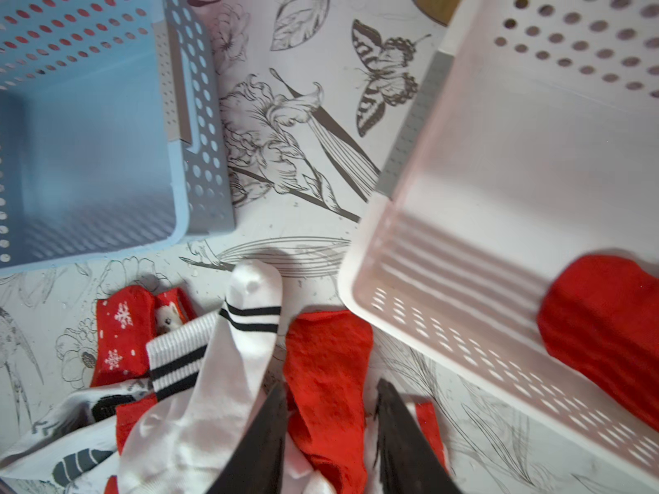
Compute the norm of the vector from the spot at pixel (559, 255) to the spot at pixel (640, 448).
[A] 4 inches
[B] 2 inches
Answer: A
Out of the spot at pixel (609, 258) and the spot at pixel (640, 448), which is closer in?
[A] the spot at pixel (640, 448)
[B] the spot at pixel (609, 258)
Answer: A
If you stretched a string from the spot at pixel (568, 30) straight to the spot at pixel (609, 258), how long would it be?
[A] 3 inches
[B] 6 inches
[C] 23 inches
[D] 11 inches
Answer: B
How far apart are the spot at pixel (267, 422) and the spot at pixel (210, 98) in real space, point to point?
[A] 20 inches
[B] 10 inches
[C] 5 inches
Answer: B
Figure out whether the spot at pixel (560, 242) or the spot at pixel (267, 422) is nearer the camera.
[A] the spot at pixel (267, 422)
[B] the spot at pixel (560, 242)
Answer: A
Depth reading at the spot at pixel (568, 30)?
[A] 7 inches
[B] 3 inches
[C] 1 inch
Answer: A
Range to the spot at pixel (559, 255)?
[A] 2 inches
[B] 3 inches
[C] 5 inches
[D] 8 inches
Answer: D
